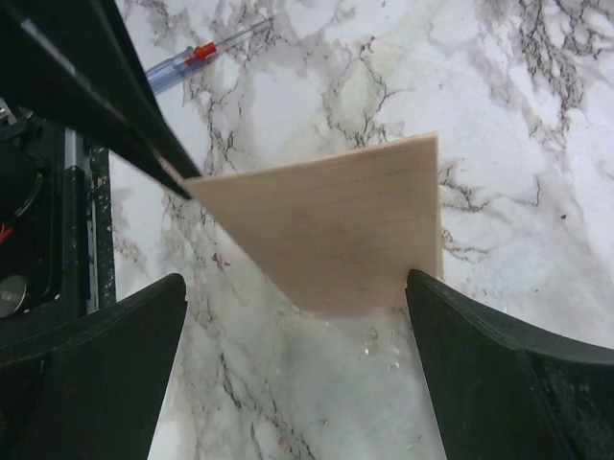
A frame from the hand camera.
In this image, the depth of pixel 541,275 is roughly 0.176m.
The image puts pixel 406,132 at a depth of 0.226m.
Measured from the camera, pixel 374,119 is 0.236m away.
